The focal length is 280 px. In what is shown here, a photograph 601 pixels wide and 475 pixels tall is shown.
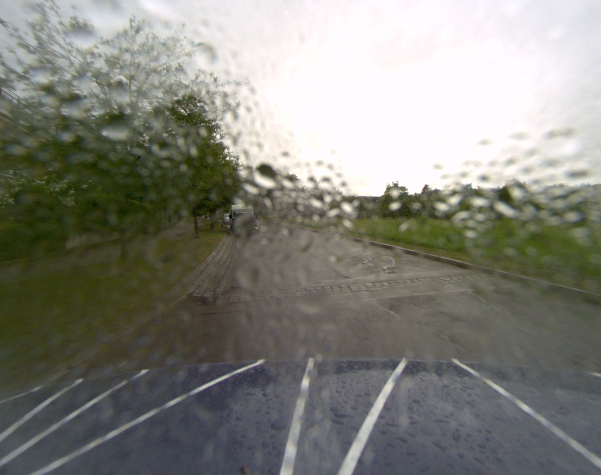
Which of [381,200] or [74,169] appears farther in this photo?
[381,200]

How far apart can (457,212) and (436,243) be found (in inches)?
1483

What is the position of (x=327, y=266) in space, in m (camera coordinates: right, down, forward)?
(0.81, 0.84, 8.15)

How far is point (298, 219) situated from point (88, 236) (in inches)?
937

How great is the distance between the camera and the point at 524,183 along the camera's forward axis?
151 feet

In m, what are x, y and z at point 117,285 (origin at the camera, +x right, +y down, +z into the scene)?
(-3.71, 0.95, 5.94)

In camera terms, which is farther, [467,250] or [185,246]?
[185,246]

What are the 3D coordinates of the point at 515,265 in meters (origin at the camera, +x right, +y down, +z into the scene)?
(5.46, 0.69, 6.85)

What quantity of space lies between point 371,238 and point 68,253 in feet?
42.8

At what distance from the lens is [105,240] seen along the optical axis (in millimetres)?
14551

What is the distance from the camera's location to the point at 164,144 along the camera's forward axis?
19.8ft

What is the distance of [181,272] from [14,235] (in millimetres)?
5629

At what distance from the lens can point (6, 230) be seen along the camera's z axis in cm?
856

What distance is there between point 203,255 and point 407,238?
8703mm

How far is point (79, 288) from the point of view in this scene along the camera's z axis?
5.58 metres

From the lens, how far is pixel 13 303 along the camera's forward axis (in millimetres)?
4705

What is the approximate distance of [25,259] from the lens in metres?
9.46

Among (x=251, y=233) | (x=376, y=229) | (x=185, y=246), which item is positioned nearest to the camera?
(x=185, y=246)

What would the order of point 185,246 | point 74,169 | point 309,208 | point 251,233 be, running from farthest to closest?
point 309,208
point 251,233
point 185,246
point 74,169

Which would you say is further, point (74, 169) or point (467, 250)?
point (467, 250)

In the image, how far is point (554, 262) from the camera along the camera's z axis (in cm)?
611

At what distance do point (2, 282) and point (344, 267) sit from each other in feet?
27.4

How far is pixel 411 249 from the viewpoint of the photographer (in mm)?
10239
